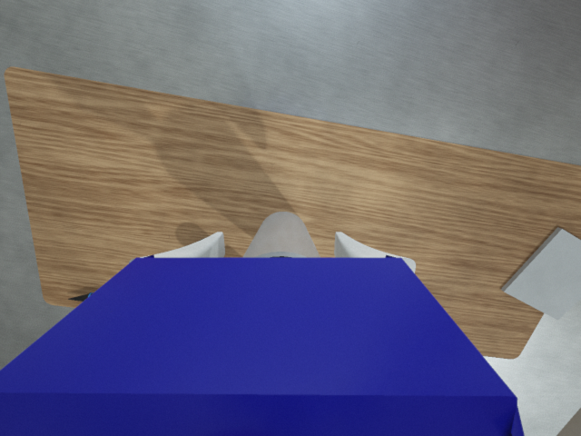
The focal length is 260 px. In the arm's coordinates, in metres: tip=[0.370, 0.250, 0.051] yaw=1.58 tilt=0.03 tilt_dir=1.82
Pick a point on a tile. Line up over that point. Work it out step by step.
Tile: pixel (550, 275)
Where the gripper would land: (280, 233)
Gap right in the picture ~ 0.289 m
Gap up in the picture ~ -0.077 m
Picture right, in the arm's axes = (cos(yaw), sin(yaw)) = (cos(1.58), sin(1.58)) = (-0.009, 1.000)
Picture up, in the arm's axes = (-sin(yaw), cos(yaw)) = (-1.000, -0.009)
Move = gap right * picture right + gap up * picture up = 0.289 * (-0.009, 1.000) + (-0.077) * (-1.000, -0.009) = (0.074, 0.290) m
Target = tip + move = (0.370, 0.250) + (0.074, 0.290) = (0.444, 0.540) m
Length of the move = sqrt(0.074**2 + 0.290**2) = 0.299 m
Lined up before the move (within 0.02 m)? 0.299 >= 0.02, so no
